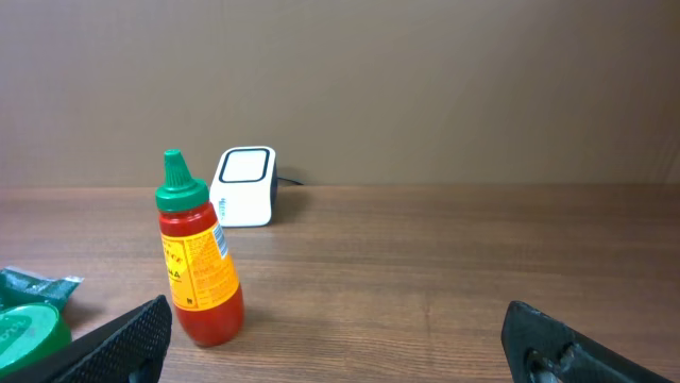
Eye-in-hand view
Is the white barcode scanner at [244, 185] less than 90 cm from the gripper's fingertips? yes
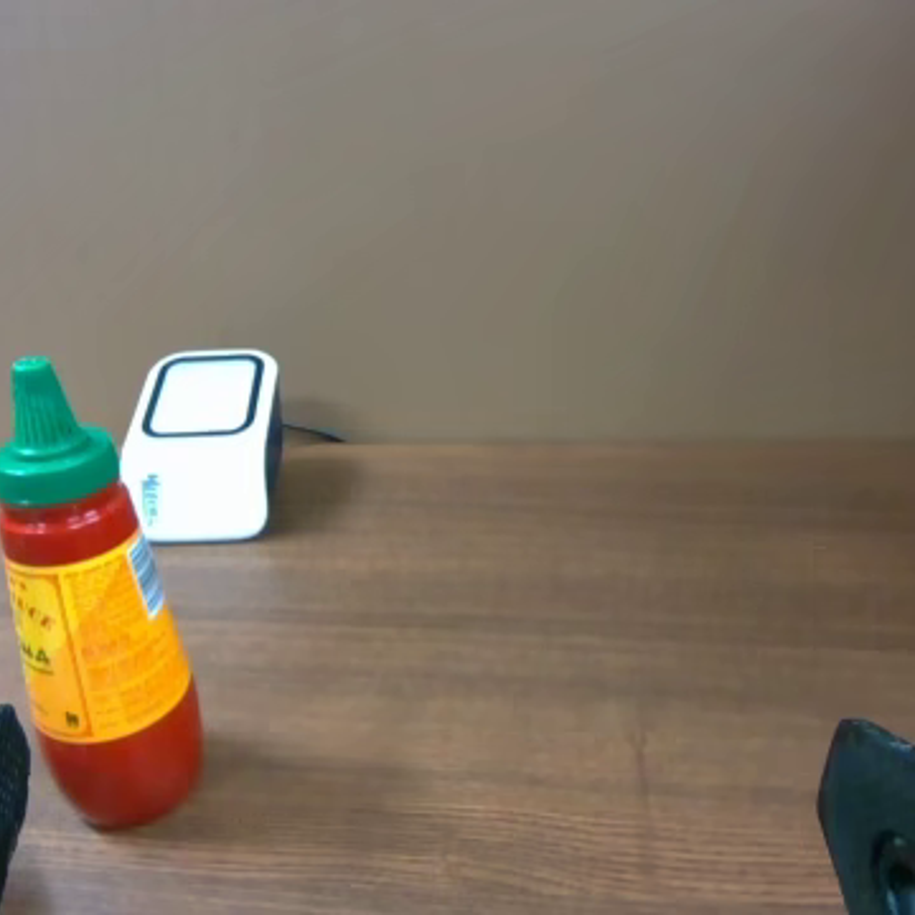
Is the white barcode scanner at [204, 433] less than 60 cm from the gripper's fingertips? yes
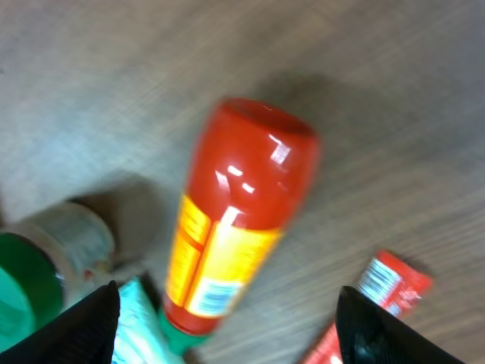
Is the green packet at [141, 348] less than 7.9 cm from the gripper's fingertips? no
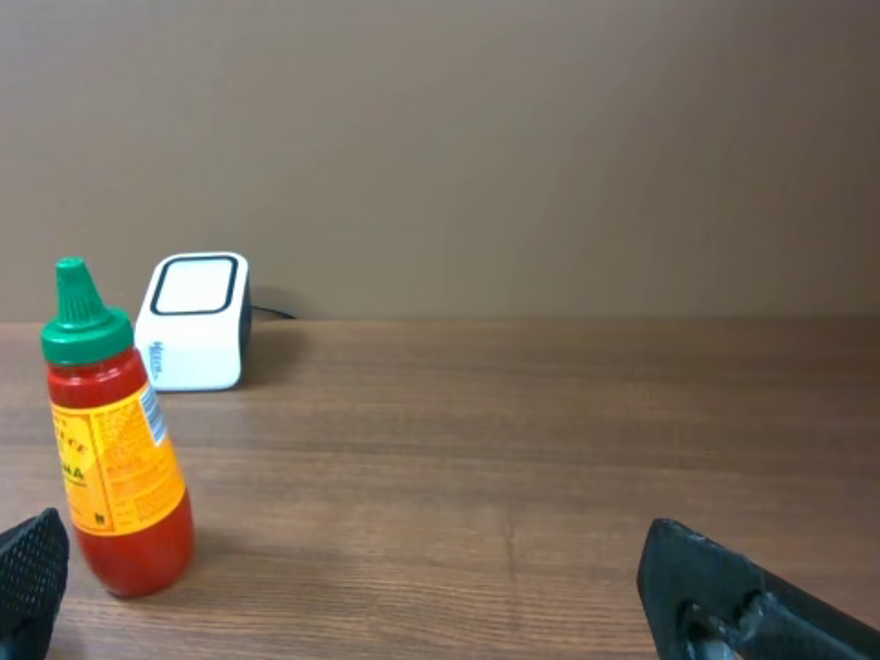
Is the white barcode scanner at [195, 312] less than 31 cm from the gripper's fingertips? no
